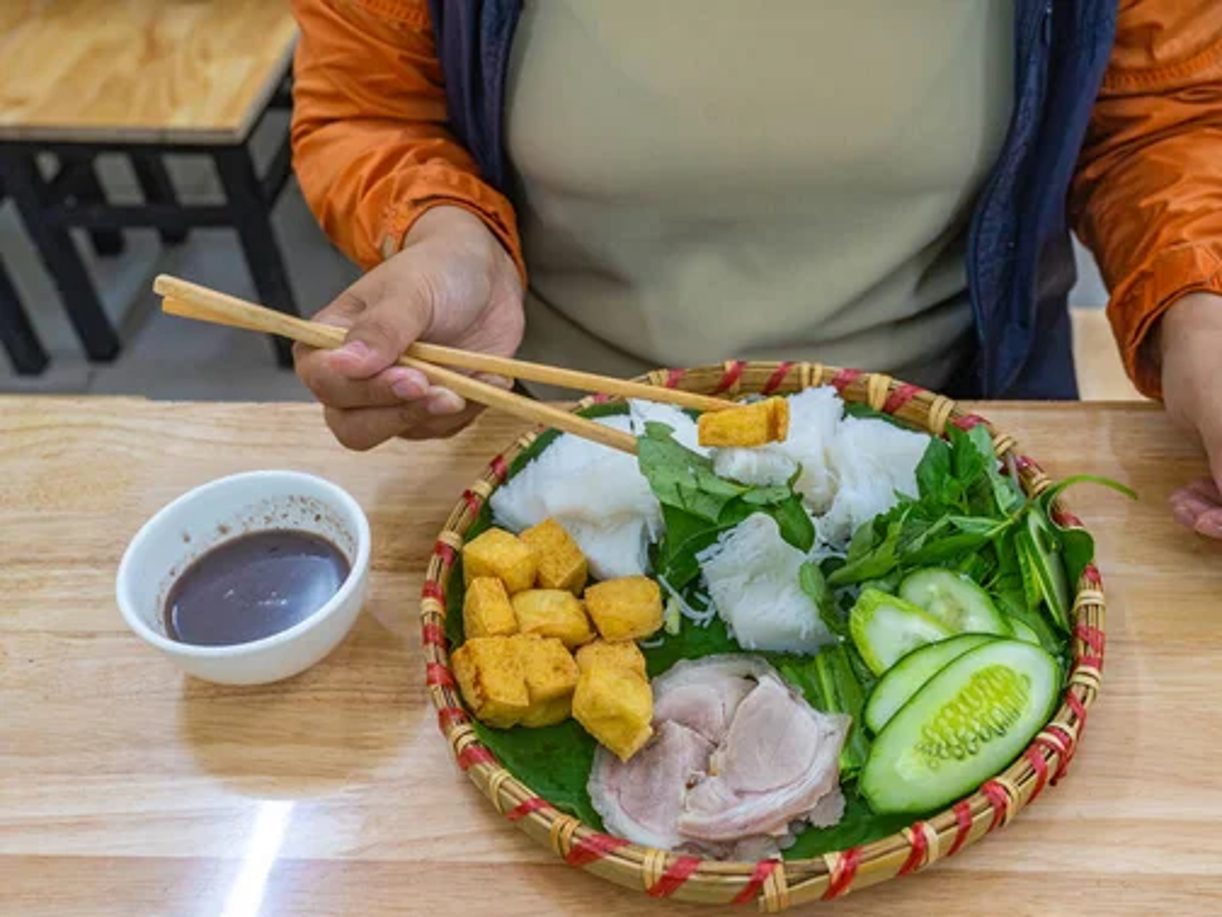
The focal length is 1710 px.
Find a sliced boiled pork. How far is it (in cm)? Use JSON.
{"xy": [726, 765], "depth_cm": 67.9}
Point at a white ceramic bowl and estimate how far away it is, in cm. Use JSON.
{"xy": [231, 522], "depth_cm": 74.9}
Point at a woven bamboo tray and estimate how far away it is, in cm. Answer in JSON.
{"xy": [772, 872], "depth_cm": 62.6}
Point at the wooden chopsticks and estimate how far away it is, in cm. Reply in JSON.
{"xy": [435, 360], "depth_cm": 75.8}
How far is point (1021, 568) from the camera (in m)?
0.731
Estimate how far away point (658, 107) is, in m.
0.865
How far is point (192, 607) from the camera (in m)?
0.722
